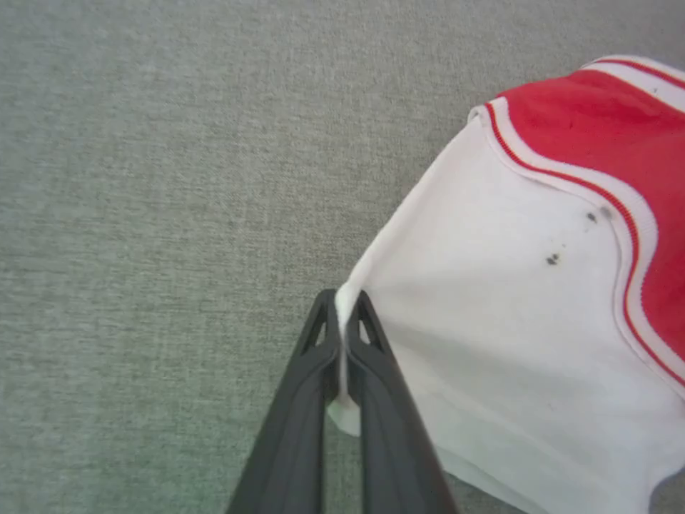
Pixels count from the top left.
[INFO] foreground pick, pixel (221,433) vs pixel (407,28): pixel (221,433)
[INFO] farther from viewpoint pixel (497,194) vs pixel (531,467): pixel (497,194)
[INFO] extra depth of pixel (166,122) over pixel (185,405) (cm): 2.6
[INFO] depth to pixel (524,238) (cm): 12.6
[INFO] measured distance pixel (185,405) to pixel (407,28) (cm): 18.5
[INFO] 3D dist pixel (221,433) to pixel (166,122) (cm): 11.0
